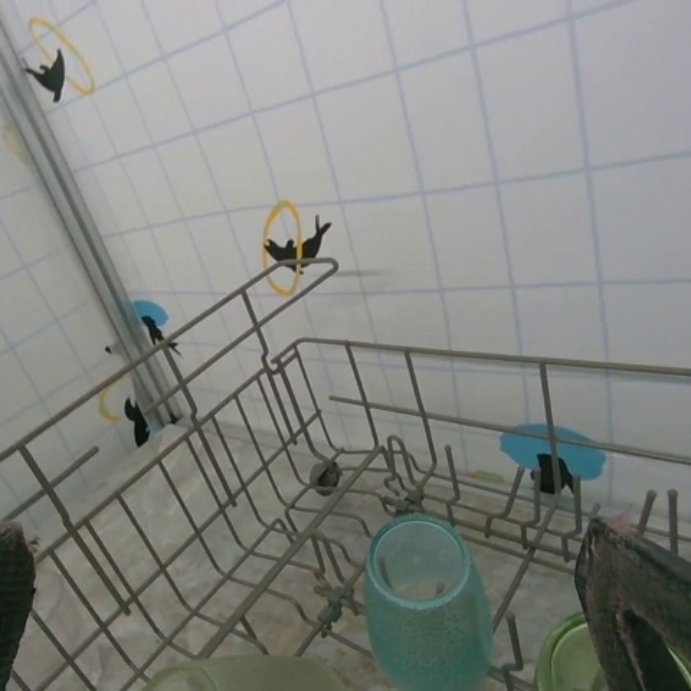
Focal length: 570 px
how far left or right do the fingers have to go to be in line with the teal cup at <423, 606> right 6.2cm
Determine the left-right offset of the green-rimmed cup at <563, 661> from the fingertips. right 11.5cm
At what distance from the camera does the green-rimmed cup at <563, 661> appear? 24.2cm
Is the gripper going to be short of the teal cup at <423, 606> even after moving 20cm in the direction it points? Yes or no? no
